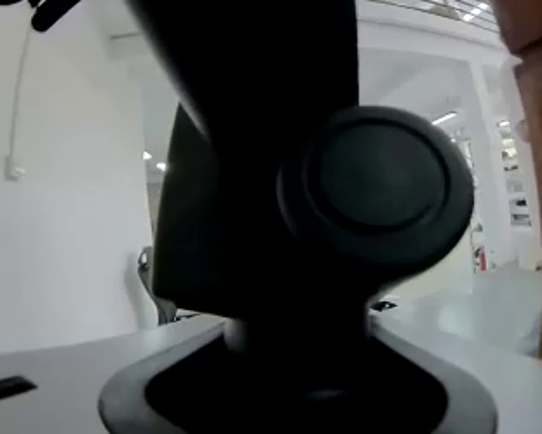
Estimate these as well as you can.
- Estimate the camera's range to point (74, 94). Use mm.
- Point (74, 94) sits about 1412 millimeters away.
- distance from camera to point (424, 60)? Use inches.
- 85.6 inches, roughly.
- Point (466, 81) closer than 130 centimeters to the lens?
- No
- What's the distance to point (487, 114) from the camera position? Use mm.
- It's 2163 millimeters away.
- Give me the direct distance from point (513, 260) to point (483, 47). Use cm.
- Around 252.1 centimeters.
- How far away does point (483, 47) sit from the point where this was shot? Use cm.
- Around 208.8 centimeters.
